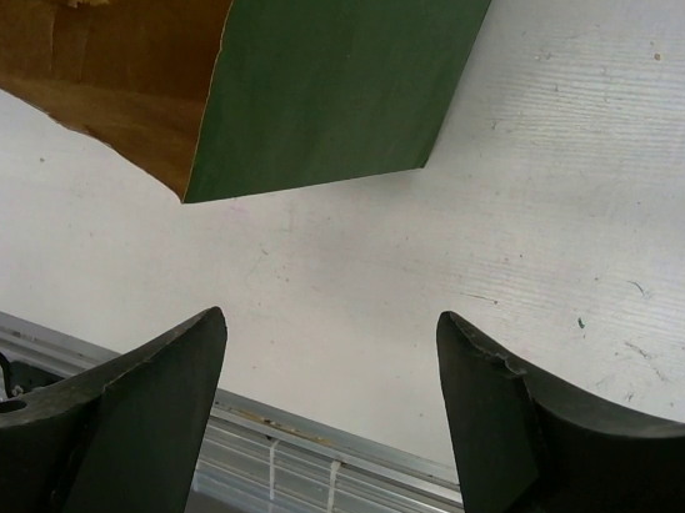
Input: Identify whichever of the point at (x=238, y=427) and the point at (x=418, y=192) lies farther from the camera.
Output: the point at (x=238, y=427)
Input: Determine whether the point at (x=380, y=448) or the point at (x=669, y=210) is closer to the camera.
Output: That would be the point at (x=669, y=210).
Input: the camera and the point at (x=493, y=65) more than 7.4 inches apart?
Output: yes
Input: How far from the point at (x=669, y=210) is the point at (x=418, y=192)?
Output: Roughly 6.8 inches.
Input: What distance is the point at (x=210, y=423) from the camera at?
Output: Maybe 20.9 inches.
